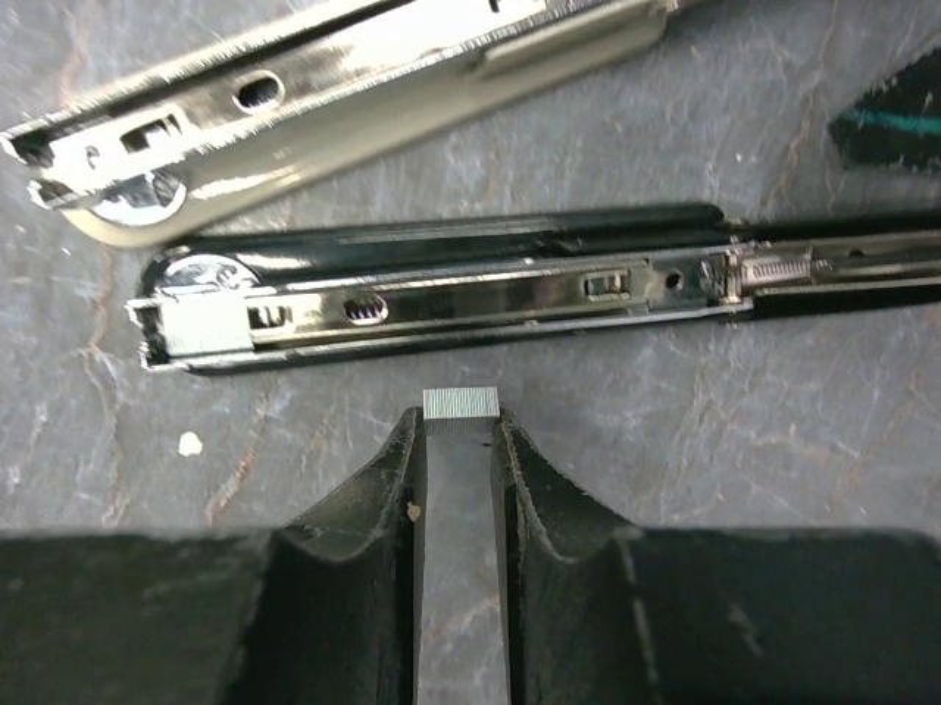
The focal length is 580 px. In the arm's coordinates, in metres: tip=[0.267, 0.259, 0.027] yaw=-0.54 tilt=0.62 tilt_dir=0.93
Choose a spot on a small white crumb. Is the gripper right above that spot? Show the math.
Small white crumb: at (191, 447)
Spot straight below the gripper: (459, 423)
Offset right in the picture ≈ -0.075 m
Offset up in the picture ≈ -0.012 m
Picture right, in the arm's axes = (cos(yaw), sin(yaw)) = (cos(-0.54), sin(-0.54)) = (0.858, -0.514)
Picture up, in the arm's axes = (-sin(yaw), cos(yaw)) = (0.514, 0.858)
Move = offset right × picture right + offset up × picture up = -0.075 × (0.858, -0.514) + (-0.012) × (0.514, 0.858) = (-0.071, 0.028) m
New position = tip + move = (0.267, 0.259) + (-0.071, 0.028) = (0.196, 0.287) m
Distance to move = √((-0.071)² + 0.028²) = 0.076 m
Lined up (within 0.02 m)? 0.076 ≥ 0.02, so no
